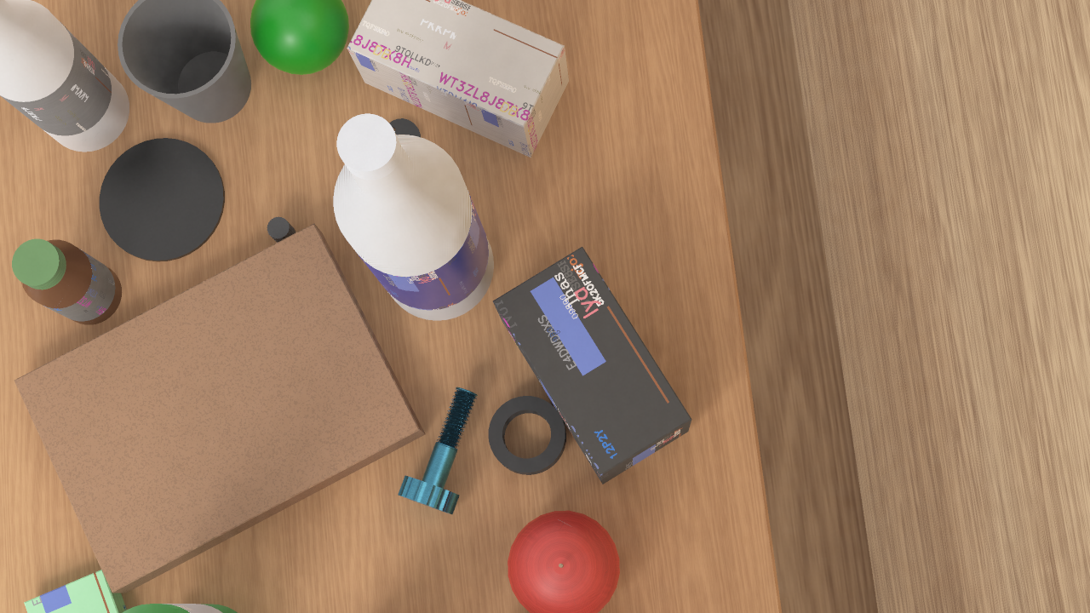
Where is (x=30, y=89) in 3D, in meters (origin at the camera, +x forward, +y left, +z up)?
(1.009, 0.318, 0.134)

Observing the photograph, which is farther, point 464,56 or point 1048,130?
point 464,56

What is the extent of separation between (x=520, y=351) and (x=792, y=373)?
70.7 centimetres

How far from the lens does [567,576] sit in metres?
1.005

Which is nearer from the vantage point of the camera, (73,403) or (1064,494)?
(1064,494)

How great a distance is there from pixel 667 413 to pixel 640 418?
0.017 metres

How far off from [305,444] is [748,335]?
78.4 cm

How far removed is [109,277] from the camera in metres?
1.097

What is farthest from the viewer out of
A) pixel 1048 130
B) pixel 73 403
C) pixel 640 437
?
pixel 73 403

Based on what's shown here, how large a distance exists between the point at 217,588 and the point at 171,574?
33 millimetres

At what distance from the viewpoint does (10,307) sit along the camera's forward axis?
3.685 feet

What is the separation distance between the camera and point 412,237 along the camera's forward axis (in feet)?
2.965

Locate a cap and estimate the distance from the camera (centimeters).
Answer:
(279, 229), 109.8 centimeters

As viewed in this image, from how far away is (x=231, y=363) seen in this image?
1077 mm

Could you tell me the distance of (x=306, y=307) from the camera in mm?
1081

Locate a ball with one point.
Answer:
(300,33)

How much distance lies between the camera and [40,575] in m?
1.089

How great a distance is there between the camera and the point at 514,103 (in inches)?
41.45

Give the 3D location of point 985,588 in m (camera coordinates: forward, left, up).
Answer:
(1.159, -0.313, -0.200)
